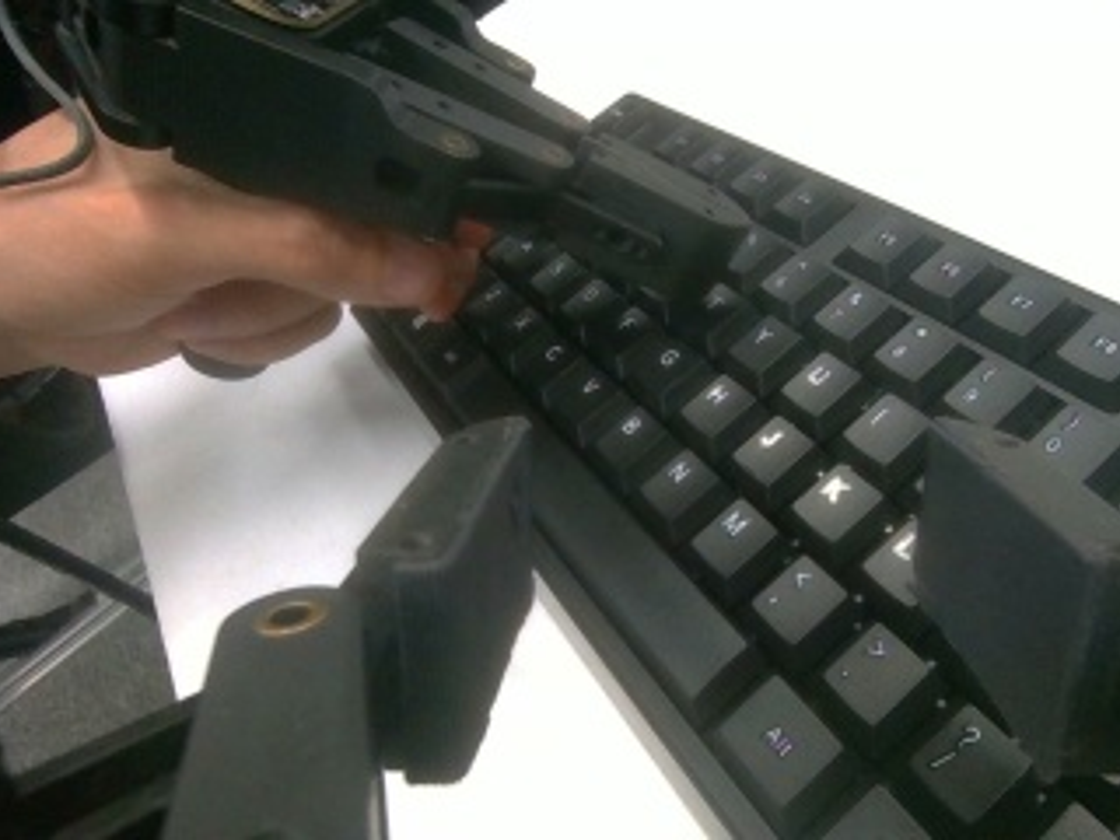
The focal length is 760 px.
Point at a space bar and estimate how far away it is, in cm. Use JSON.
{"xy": [687, 642], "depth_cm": 14.4}
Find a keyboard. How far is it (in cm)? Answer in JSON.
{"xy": [736, 411], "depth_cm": 17.0}
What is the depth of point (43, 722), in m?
1.081
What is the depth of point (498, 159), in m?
0.156
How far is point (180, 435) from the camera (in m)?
0.267
